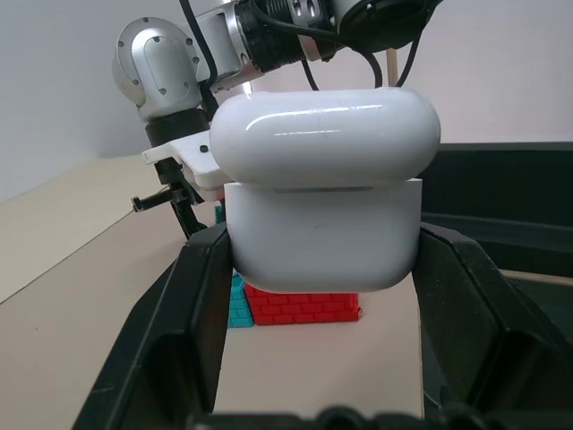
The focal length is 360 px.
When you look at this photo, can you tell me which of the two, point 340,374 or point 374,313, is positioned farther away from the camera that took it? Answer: Point 374,313
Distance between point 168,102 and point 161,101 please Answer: 0.5 cm
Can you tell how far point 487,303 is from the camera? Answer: 6.2 cm
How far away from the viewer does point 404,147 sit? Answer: 7.1 cm
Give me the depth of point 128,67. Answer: 24.9 cm
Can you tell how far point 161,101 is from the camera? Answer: 25.7 cm
